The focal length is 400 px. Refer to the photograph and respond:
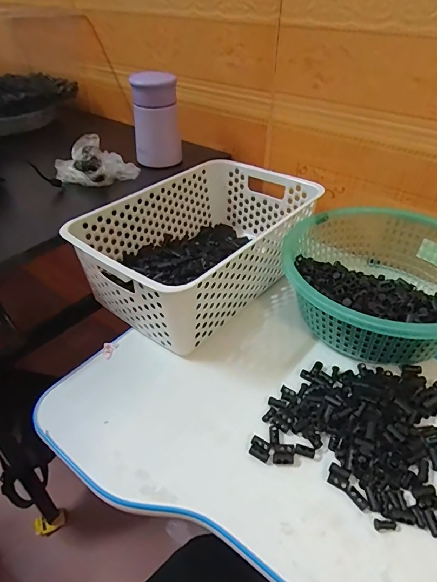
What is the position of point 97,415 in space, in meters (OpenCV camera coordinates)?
(-0.121, 0.125, 0.396)

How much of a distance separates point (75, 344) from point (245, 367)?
0.398m

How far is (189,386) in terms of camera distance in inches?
16.45

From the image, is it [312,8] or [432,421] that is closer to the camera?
[432,421]

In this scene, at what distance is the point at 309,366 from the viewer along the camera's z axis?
1.439ft

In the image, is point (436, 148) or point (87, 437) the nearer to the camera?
point (87, 437)

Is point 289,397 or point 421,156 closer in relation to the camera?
point 289,397

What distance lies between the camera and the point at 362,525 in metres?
0.316

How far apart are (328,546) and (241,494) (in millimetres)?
77

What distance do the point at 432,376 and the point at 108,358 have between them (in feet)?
1.176

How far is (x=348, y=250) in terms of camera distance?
0.567 m

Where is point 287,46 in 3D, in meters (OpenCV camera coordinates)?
(0.097, -0.345, 0.557)

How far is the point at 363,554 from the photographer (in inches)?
11.90

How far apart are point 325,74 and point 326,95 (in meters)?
0.026

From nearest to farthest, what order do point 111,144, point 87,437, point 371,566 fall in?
point 371,566
point 87,437
point 111,144

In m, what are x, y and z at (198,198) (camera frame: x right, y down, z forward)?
(-0.032, -0.150, 0.640)

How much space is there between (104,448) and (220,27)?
64.2 cm

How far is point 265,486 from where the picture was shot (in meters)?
0.343

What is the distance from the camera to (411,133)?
50.4 cm

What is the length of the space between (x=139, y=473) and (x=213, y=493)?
0.224 feet

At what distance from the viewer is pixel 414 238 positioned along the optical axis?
54.0 cm

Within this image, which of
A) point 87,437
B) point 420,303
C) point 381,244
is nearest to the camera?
point 87,437

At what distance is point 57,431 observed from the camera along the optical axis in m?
0.385
